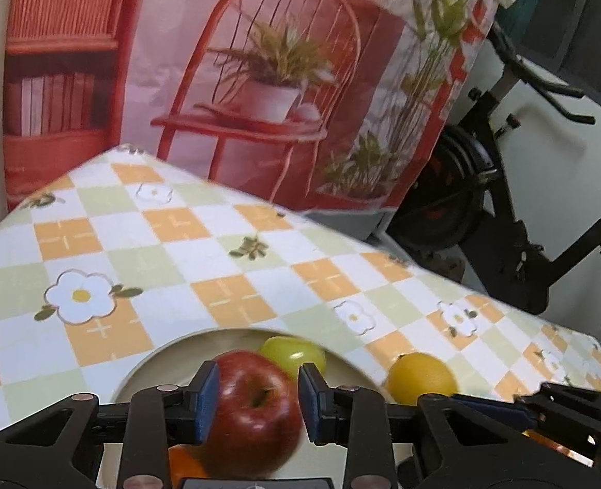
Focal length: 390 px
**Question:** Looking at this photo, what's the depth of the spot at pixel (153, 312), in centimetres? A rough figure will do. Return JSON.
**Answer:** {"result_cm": 27}

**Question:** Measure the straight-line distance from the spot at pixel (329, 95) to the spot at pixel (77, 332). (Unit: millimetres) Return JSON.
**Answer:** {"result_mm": 812}

